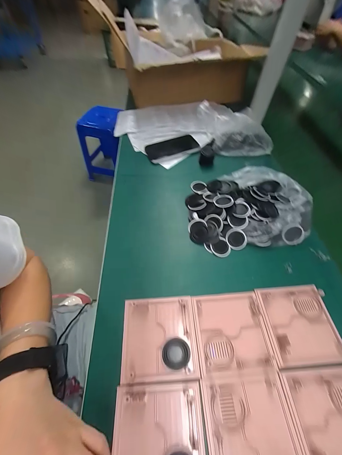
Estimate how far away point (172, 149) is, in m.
0.544
